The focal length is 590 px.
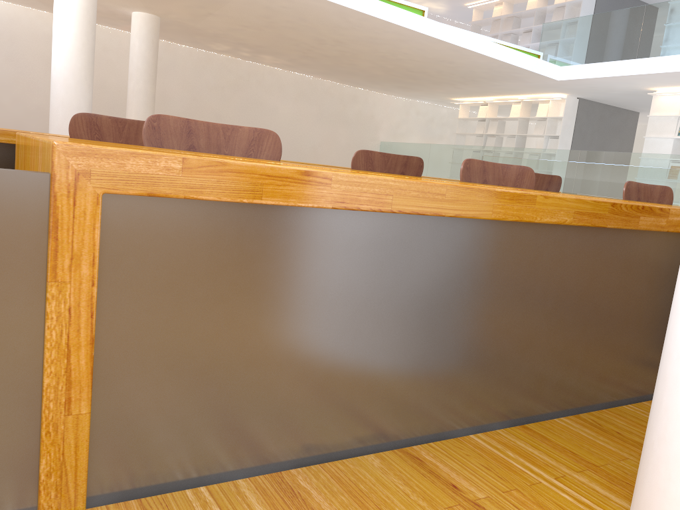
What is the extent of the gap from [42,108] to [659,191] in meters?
10.1

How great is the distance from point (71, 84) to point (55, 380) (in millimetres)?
6574

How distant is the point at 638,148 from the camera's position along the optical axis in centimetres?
1386

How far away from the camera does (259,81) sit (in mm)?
12000

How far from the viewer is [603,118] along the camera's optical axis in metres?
11.3

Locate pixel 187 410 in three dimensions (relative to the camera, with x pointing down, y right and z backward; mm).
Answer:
(191, -188, -727)

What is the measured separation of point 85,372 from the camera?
25.5 inches

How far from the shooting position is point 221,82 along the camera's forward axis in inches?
457

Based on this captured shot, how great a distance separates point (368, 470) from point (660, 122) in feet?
32.9

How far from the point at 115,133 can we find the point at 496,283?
1561mm

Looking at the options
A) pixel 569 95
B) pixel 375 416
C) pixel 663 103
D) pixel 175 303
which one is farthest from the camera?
pixel 569 95

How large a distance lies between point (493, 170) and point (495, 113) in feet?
36.1

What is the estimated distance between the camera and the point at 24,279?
607mm

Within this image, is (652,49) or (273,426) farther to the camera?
(652,49)

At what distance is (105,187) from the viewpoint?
0.62 meters

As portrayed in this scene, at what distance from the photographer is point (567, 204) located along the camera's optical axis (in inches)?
39.6

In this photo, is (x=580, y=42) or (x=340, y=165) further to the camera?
(x=340, y=165)

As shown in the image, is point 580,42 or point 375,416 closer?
point 375,416

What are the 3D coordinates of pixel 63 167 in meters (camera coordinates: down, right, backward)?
(-0.09, -0.28, -0.60)

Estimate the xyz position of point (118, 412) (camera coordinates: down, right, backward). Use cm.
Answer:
(18, -26, -68)

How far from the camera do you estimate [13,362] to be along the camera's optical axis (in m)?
0.62

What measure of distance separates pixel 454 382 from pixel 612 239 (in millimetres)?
426

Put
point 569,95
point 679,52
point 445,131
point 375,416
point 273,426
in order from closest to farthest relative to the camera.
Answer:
point 273,426 < point 375,416 < point 679,52 < point 569,95 < point 445,131
